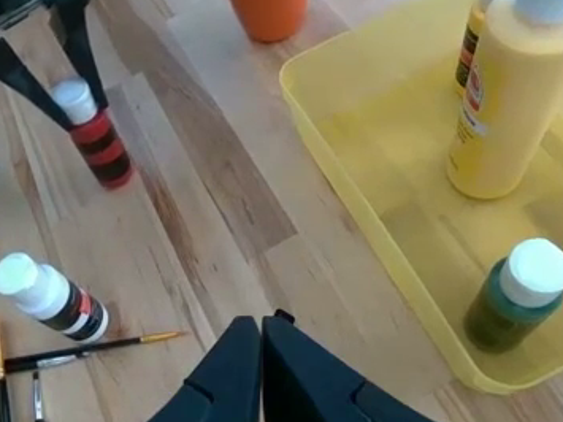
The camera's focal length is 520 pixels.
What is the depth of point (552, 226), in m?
0.335
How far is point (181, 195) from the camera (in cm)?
41.7
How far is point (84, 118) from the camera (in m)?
0.361
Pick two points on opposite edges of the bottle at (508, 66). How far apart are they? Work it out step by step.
Physical size ≈ 4.6 cm
Edge pixels: (477, 51), (561, 92)
Size in pixels = √((561 − 477)² + (92 − 51)²) = 93 px
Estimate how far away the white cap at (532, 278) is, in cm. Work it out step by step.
Physical size ≈ 3.1 cm
Edge pixels: (514, 302), (557, 247)
Size in pixels = √((557 − 514)² + (302 − 247)²) = 70 px
Distance from the camera = focal length × physical size ÷ size in pixels = 520 × 3.1 ÷ 70 = 23.0 cm
